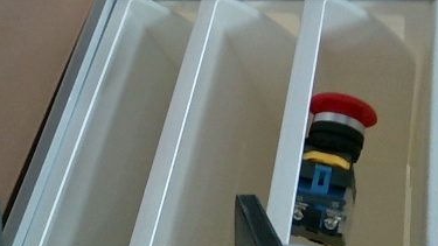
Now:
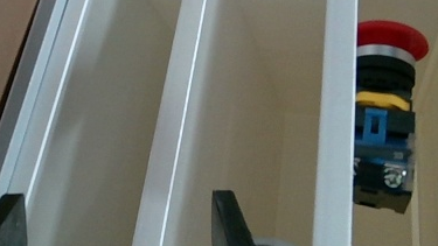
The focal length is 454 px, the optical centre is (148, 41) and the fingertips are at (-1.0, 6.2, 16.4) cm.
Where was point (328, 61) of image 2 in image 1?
[285, 125]
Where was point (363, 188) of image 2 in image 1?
[307, 228]
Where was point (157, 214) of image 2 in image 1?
[149, 226]
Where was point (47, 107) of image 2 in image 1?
[72, 142]
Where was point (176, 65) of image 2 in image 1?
[174, 111]
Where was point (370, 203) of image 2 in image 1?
[318, 240]
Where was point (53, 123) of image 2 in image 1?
[76, 154]
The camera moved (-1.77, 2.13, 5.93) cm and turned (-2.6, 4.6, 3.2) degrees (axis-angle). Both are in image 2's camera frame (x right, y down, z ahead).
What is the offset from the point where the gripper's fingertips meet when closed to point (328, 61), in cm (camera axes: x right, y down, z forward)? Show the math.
Match in image 1: (285, 125)
Lens distortion: small
With the camera's turn undone = (285, 125) rotated by (2.6, -4.6, -3.2) degrees = (249, 96)
Disparity in x = 249 − 328 = -79 px
Pixels from centre = 249 − 148 = 101 px
Depth = (focal length × move right − pixels from centre × move ahead) ÷ disparity = (454 × (-1.77) − 101 × 5.93) ÷ (-79) = (-803.58 − 598.93) ÷ (-79) = -1402.51 ÷ (-79) = 17.8 cm
Right of the camera = (x − centre x) × depth ÷ focal length = (328 − 148) × 17.8 ÷ 454 = 7.1 cm
Down from the camera = (y − centre y) × depth ÷ focal length = (61 − 41) × 17.8 ÷ 454 = 0.8 cm
Offset = (right, down, depth) − fingertips = (7.1, 0.8, 17.8) − (-1.0, 6.2, 16.4) = (8.1, -5.4, 1.4) cm
Would closing now pinch that exact spot? no
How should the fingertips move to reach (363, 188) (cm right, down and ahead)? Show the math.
Match in image 1: (307, 228)
Lens distortion: small
With the camera's turn undone = (307, 228) rotated by (2.6, -4.6, -3.2) degrees = (274, 192)
Disparity in x = 274 − 363 = -89 px
Pixels from centre = 274 − 148 = 126 px
Depth = (focal length × move right − pixels from centre × move ahead) ÷ disparity = (454 × (-1.77) − 126 × 5.93) ÷ (-89) = (-803.58 − 747.18) ÷ (-89) = -1550.76 ÷ (-89) = 17.4 cm
Right of the camera = (x − centre x) × depth ÷ focal length = (363 − 148) × 17.4 ÷ 454 = 8.2 cm
Down from the camera = (y − centre y) × depth ÷ focal length = (188 − 41) × 17.4 ÷ 454 = 5.6 cm
Offset = (right, down, depth) − fingertips = (8.2, 5.6, 17.4) − (-1.0, 6.2, 16.4) = (9.2, -0.6, 1.0) cm
Would closing now pinch that exact spot? no
